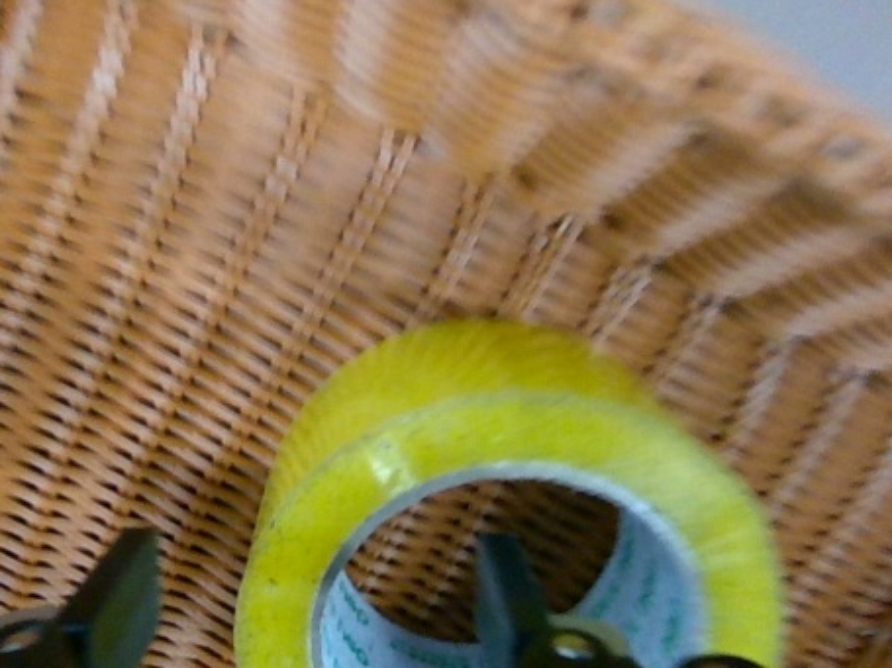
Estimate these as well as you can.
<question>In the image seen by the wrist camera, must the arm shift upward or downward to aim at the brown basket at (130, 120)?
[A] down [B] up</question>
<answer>[B] up</answer>
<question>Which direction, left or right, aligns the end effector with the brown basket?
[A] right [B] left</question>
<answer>[B] left</answer>
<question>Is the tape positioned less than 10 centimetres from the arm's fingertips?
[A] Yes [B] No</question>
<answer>[A] Yes</answer>
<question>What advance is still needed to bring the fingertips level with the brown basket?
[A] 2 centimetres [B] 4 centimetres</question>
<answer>[A] 2 centimetres</answer>
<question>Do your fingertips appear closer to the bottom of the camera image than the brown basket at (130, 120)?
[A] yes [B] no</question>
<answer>[A] yes</answer>
